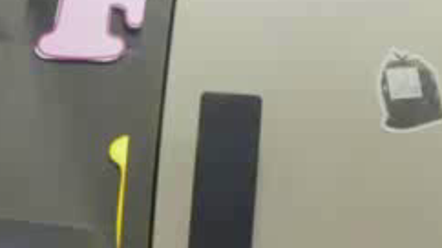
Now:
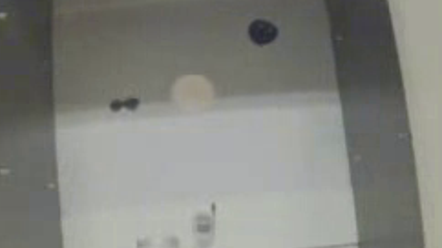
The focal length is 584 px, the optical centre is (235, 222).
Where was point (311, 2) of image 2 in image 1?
out of view
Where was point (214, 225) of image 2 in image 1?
hidden
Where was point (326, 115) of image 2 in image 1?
out of view
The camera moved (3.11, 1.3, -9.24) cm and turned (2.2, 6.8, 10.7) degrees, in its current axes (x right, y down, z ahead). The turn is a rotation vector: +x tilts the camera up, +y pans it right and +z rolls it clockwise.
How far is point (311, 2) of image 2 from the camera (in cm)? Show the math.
Same point in image 1: out of view, so can't triangulate
Estimated depth ≈ 74.5 cm
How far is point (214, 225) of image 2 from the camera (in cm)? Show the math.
Same point in image 1: hidden, so can't triangulate
Estimated depth ≈ 72.2 cm
